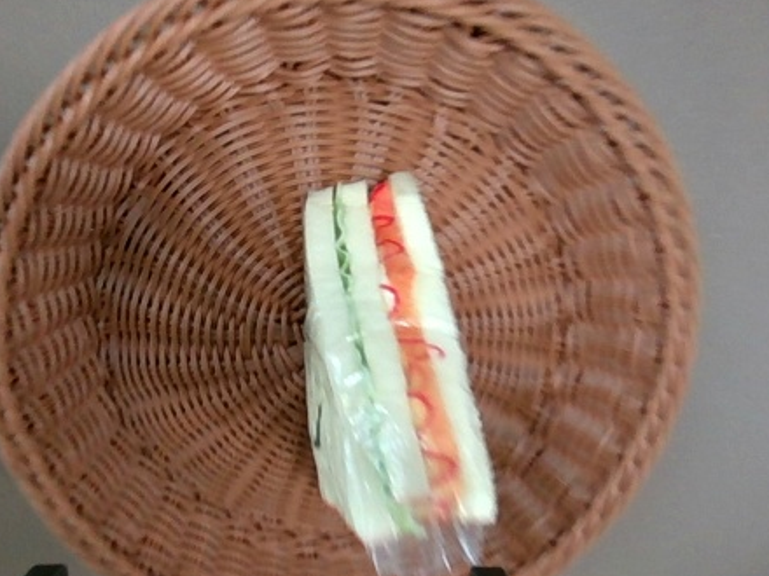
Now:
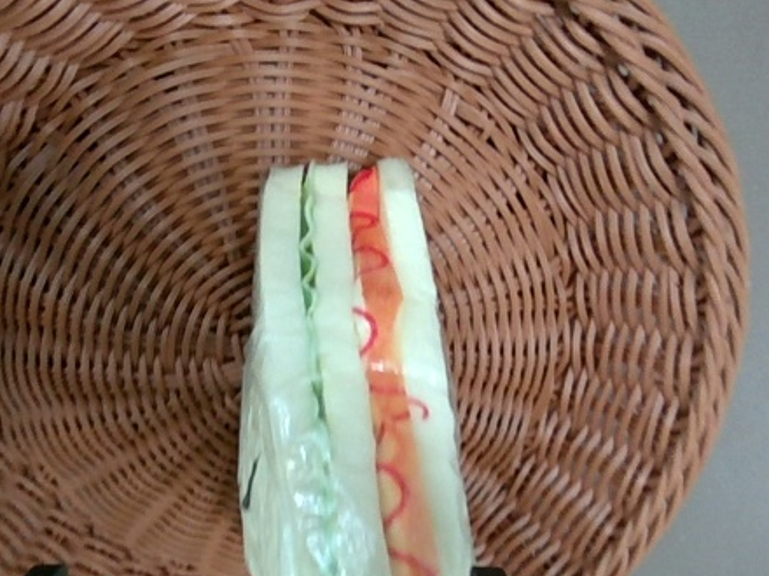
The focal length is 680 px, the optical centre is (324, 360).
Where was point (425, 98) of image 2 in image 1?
[420, 123]
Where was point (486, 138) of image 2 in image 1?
[472, 147]
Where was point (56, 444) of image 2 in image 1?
[166, 426]
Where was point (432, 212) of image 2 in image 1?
[437, 209]
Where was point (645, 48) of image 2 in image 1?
[577, 64]
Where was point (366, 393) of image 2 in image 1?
[395, 343]
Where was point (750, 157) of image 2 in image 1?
[696, 132]
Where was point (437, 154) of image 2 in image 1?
[435, 164]
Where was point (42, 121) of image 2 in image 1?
[137, 180]
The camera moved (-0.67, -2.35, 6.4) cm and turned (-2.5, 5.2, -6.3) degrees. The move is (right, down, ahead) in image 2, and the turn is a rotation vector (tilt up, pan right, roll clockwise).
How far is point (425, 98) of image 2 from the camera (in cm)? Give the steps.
Match in image 1: (420, 123)
Lens distortion: small
Without the rotation = (420, 123) rotated by (2.5, -5.2, 6.3) degrees = (386, 101)
Parallax in x = 386 − 425 = -39 px
Pixels from centre = 386 − 324 = 62 px
Depth = (focal length × move right − pixels from centre × move ahead) ÷ parallax = (680 × (-0.67) − 62 × 6.4) ÷ (-39) = (-455.6 − 396.8) ÷ (-39) = -852.4 ÷ (-39) = 21.9 cm
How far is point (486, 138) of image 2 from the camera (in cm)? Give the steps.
Match in image 1: (472, 147)
Lens distortion: small
Without the rotation = (472, 147) rotated by (2.5, -5.2, 6.3) degrees = (434, 132)
Parallax in x = 434 − 486 = -52 px
Pixels from centre = 434 − 324 = 110 px
Depth = (focal length × move right − pixels from centre × move ahead) ÷ parallax = (680 × (-0.67) − 110 × 6.4) ÷ (-52) = (-455.6 − 704) ÷ (-52) = -1159.6 ÷ (-52) = 22.3 cm
